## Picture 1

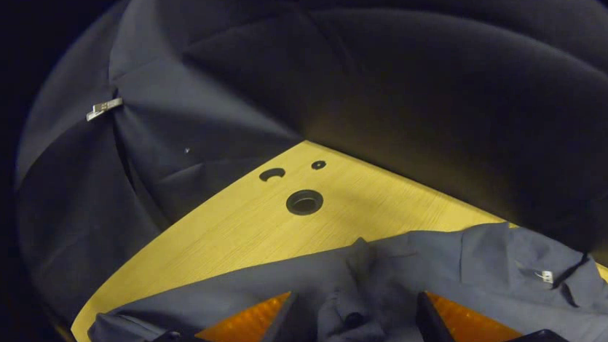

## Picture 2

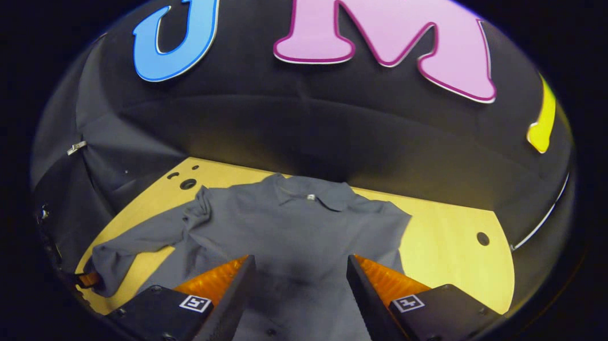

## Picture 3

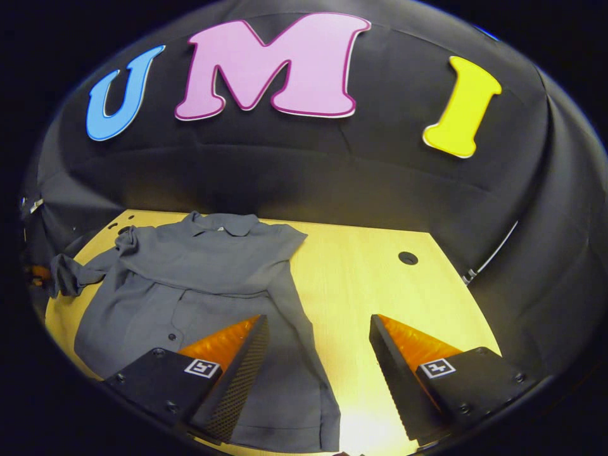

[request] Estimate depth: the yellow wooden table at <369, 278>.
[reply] 15.2 inches.
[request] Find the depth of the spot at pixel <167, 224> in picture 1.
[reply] 32.8 inches.
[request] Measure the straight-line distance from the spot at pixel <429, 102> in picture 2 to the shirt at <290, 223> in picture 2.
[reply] 13.9 inches.
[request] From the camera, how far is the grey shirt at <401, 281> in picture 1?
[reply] 7.9 inches.
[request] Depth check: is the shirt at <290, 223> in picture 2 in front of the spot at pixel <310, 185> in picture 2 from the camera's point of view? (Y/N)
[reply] Y.
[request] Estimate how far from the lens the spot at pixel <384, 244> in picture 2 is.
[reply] 11.5 inches.
